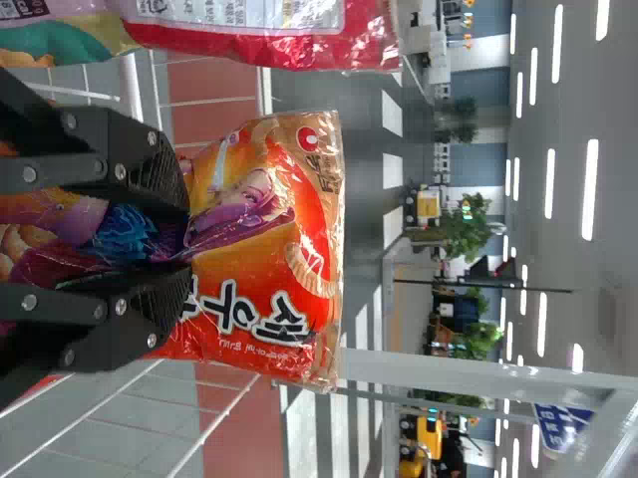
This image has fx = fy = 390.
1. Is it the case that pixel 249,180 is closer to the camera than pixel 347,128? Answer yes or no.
Yes.
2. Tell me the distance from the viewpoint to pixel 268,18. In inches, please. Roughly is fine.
Looks like 7 inches.
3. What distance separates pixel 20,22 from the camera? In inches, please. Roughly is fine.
Its depth is about 6 inches.
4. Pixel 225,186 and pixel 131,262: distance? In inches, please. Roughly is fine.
They're about 2 inches apart.
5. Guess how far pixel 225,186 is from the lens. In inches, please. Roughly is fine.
I'd estimate 6 inches.
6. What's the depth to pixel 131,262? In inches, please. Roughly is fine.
The camera is 6 inches from pixel 131,262.
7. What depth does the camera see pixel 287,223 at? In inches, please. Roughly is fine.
About 6 inches from the camera.
